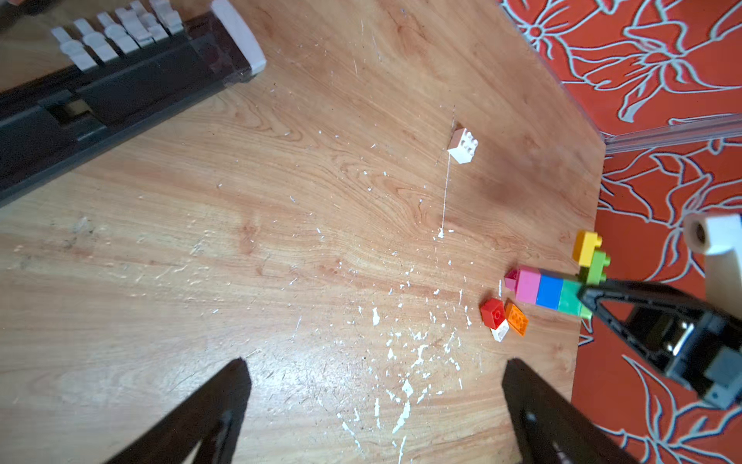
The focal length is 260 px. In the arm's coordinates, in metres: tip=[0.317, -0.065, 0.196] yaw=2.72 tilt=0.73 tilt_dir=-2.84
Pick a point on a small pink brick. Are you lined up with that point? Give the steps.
Small pink brick: pixel (529, 276)
Where the gripper would land if lowered vertically: (270, 280)
Offset right in the picture: about 0.245 m
Offset up in the picture: about -0.006 m
Picture right, in the arm's axes = (cos(yaw), sin(yaw)) = (cos(2.72), sin(2.72)) = (-0.912, 0.409)
Picture up, in the arm's axes = (-sin(yaw), cos(yaw)) = (-0.409, -0.912)
Move = offset right * picture right + offset up * picture up = 0.245 * (-0.912, 0.409) + (-0.006) * (-0.409, -0.912) = (-0.221, 0.106) m
Target = tip + move = (0.317, -0.065) + (-0.221, 0.106) = (0.096, 0.041) m
Length of the move = sqrt((-0.221)^2 + 0.106^2) = 0.245 m
Lined up (within 0.02 m)? 0.245 >= 0.02, so no
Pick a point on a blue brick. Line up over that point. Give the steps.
Blue brick: pixel (550, 287)
Where the gripper would land if lowered vertically: (270, 280)
Offset right in the picture: about 0.255 m
Offset up in the picture: about -0.016 m
Picture right, in the arm's axes = (cos(yaw), sin(yaw)) = (cos(2.72), sin(2.72)) = (-0.912, 0.409)
Picture up, in the arm's axes = (-sin(yaw), cos(yaw)) = (-0.409, -0.912)
Move = offset right * picture right + offset up * picture up = 0.255 * (-0.912, 0.409) + (-0.016) * (-0.409, -0.912) = (-0.226, 0.119) m
Target = tip + move = (0.317, -0.065) + (-0.226, 0.119) = (0.091, 0.054) m
Length of the move = sqrt((-0.226)^2 + 0.119^2) = 0.255 m
Lined up before the move (within 0.02 m)? 0.255 >= 0.02, so no
